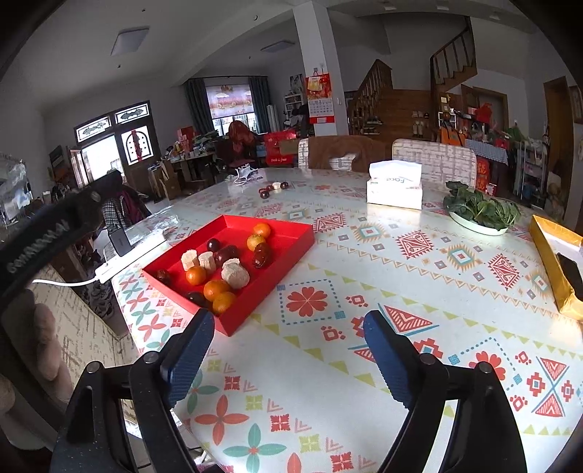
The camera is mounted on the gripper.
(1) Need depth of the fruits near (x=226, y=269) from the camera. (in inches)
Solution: 12.6 inches.
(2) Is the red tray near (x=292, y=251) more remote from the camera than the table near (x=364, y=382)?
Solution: Yes.
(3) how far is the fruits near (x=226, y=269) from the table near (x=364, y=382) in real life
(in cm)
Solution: 23.8 centimeters.
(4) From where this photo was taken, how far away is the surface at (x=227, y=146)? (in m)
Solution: 3.471 meters.
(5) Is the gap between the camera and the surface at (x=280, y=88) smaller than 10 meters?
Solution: Yes.
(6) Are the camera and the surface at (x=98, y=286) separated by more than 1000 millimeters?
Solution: Yes.
